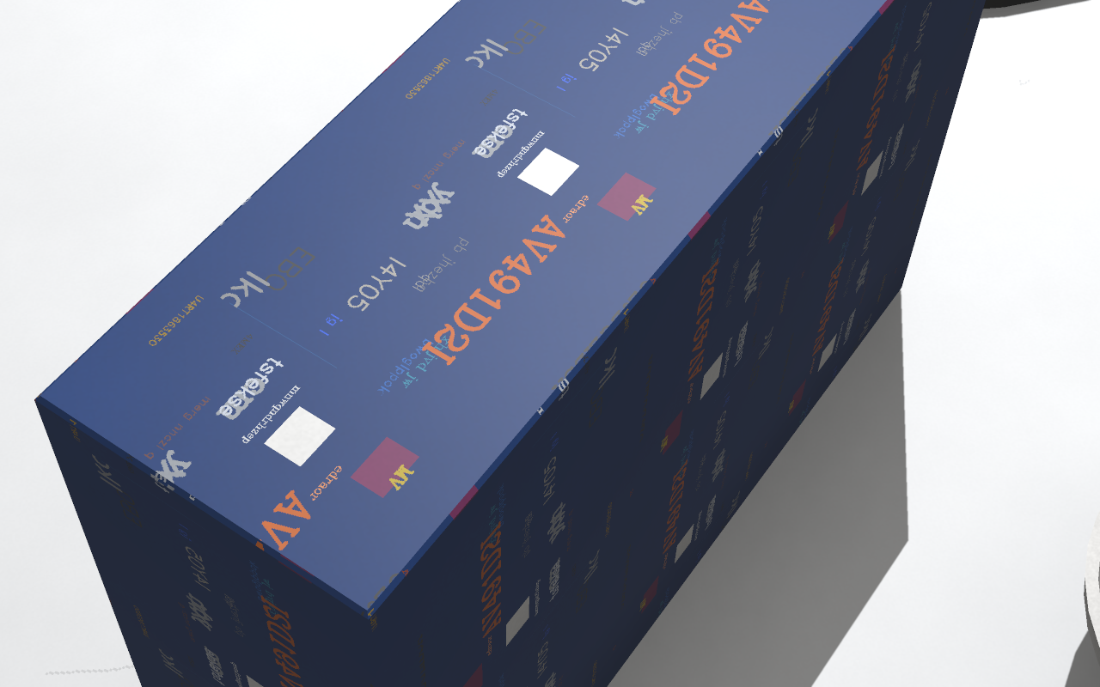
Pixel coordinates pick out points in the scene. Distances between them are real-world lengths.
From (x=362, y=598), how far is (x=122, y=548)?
66mm

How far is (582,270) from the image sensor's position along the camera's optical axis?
0.30 m

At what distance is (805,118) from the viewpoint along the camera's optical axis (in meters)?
0.33

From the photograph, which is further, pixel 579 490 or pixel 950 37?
pixel 950 37

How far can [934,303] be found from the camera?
492mm

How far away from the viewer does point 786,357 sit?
1.354ft

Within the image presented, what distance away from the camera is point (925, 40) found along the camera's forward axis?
37.8cm

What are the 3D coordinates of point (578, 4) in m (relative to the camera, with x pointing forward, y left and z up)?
(0.336, -0.005, 0.064)

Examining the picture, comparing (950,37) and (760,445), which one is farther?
(760,445)

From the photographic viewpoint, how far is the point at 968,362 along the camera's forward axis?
1.575 ft

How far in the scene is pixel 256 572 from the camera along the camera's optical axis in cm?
27.5

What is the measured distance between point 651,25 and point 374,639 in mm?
132

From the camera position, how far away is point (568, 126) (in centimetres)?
31.8

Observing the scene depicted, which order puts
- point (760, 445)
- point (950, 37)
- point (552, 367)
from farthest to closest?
point (760, 445)
point (950, 37)
point (552, 367)

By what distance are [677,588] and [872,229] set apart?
0.10 m

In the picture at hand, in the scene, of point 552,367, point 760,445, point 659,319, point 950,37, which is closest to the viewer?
point 552,367

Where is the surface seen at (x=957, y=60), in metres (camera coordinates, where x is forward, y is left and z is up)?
(0.414, -0.095, 0.066)

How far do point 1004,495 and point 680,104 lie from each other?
182 mm

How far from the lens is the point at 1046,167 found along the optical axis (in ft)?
1.72

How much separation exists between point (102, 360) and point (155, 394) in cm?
1.1

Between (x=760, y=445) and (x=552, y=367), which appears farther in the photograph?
(x=760, y=445)

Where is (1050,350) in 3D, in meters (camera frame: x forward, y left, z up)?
(0.483, -0.136, -0.002)

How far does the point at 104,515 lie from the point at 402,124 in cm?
8.5
